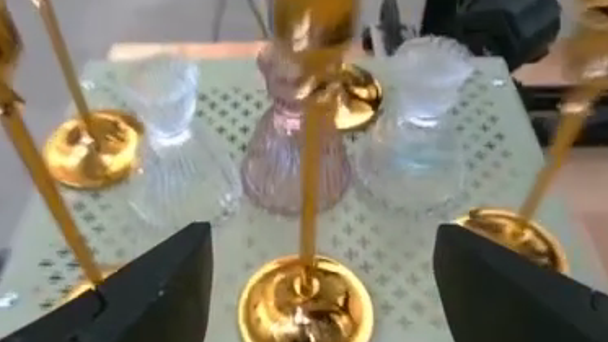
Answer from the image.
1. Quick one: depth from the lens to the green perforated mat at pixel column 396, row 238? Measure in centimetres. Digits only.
30.2
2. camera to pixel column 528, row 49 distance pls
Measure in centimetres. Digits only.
44.6
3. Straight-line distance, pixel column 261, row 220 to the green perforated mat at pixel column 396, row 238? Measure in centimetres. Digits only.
7.8
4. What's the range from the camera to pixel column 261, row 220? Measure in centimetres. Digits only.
30.9
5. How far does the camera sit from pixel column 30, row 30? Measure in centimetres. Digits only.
207.0
